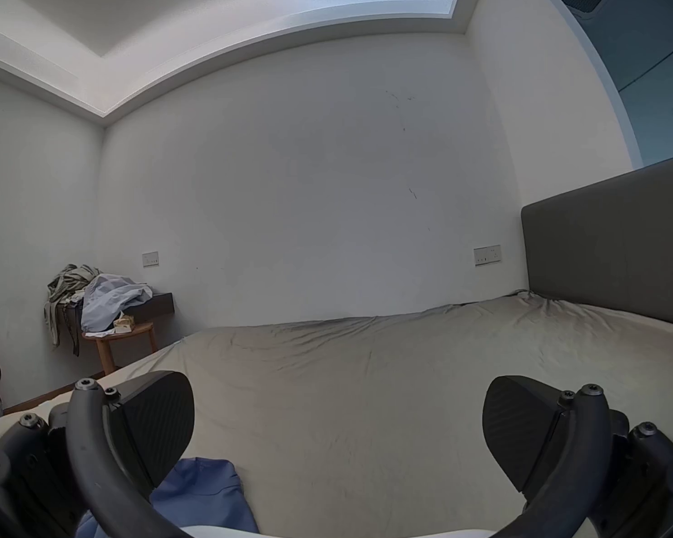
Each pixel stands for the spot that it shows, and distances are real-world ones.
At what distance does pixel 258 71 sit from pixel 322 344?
177.4 centimetres

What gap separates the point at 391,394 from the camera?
1.952 ft

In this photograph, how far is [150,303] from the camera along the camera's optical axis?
1.273 m

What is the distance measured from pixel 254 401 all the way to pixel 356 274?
89.3 cm

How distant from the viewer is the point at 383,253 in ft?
4.457

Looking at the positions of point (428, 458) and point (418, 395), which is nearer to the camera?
point (428, 458)

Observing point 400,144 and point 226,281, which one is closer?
point 400,144

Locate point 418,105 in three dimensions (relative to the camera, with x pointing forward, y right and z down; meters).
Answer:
(1.277, 0.488, -0.967)

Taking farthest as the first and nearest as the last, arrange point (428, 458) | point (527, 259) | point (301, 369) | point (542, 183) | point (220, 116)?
point (220, 116), point (527, 259), point (542, 183), point (301, 369), point (428, 458)

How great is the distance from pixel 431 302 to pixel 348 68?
1.520m

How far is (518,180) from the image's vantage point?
47.98 inches

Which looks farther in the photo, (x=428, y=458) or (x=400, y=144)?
(x=400, y=144)

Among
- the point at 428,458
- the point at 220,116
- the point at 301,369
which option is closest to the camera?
the point at 428,458

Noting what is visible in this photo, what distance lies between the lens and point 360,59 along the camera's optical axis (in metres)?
1.296

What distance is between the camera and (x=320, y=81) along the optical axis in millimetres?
1338

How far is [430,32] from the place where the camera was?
1.207m

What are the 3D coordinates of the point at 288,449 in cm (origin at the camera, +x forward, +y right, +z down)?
(42.2, -9.4, 35.4)

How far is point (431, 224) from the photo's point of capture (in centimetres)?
131.8

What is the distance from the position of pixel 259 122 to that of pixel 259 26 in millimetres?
867

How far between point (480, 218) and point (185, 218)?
1809mm

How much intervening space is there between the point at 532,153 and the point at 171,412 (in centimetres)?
159.5

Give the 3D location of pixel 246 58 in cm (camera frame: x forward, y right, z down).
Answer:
(136.8, -66.1, -149.3)

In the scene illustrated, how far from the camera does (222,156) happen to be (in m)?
1.439
